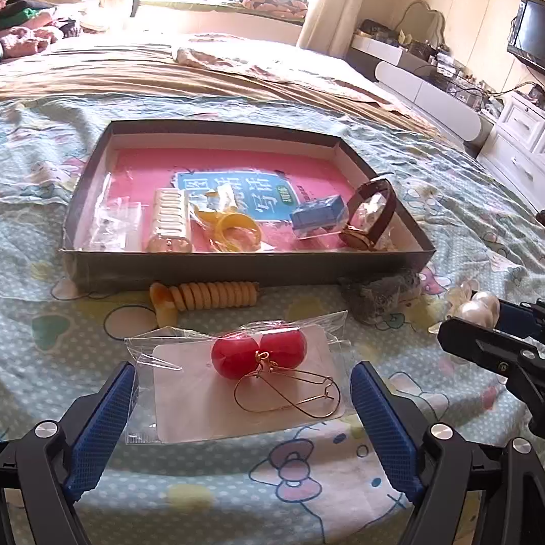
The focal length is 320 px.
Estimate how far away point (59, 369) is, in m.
0.154
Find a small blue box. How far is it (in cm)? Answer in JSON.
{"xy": [323, 213], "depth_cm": 24.3}
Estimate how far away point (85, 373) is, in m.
0.158
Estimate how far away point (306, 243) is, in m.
0.270
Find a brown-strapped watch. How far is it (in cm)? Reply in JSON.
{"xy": [357, 238], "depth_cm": 25.4}
